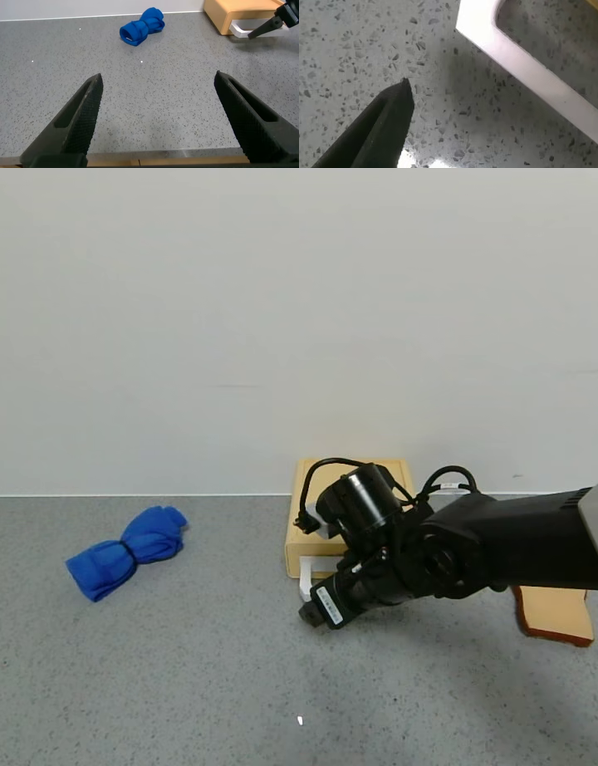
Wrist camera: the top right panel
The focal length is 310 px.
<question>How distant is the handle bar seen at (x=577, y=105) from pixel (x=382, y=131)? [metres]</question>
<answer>Estimated: 0.077 metres.</answer>
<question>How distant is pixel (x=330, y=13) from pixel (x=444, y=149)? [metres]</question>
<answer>Estimated: 0.098 metres.</answer>
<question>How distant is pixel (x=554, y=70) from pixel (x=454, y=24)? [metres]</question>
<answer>Estimated: 0.061 metres.</answer>
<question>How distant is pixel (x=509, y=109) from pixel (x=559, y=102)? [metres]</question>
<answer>Estimated: 0.047 metres.</answer>
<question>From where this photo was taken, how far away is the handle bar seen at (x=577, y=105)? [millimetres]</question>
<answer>Roughly 121 millimetres.</answer>
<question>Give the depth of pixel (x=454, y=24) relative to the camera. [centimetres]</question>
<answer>It's roughly 17.2 centimetres from the lens.</answer>
